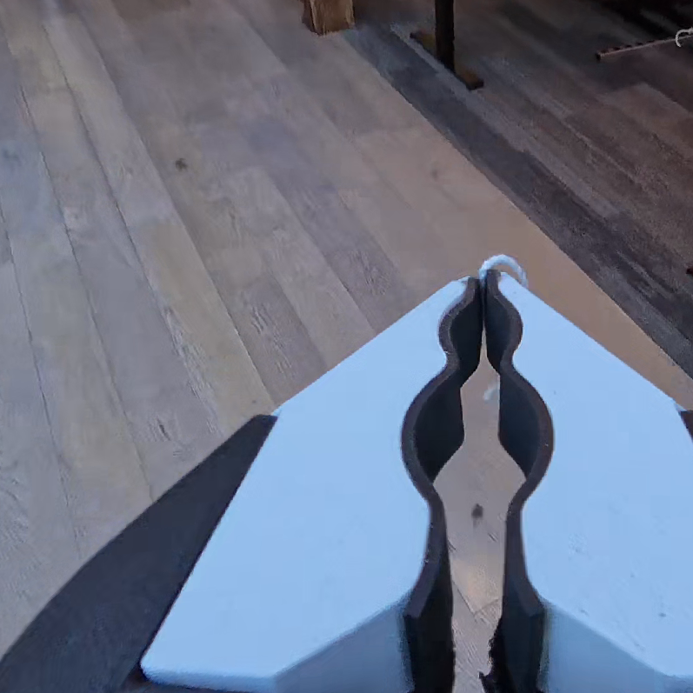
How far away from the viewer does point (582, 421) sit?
0.09 meters

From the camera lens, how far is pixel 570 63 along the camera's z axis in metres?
2.99

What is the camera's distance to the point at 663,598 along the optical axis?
6.6 centimetres

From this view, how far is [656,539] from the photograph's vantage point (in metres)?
0.07

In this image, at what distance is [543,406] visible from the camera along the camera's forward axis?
9.4 centimetres

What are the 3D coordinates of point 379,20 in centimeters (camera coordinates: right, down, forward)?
(20.9, -156.3, 342.8)

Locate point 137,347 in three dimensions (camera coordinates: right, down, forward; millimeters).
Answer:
(-524, 11, 2061)

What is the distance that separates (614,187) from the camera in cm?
234.6

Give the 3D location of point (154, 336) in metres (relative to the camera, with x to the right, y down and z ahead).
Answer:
(-0.488, -0.020, 2.085)

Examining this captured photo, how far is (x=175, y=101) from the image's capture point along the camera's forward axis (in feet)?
9.88

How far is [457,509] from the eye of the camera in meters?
1.58

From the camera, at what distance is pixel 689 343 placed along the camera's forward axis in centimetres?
182.0
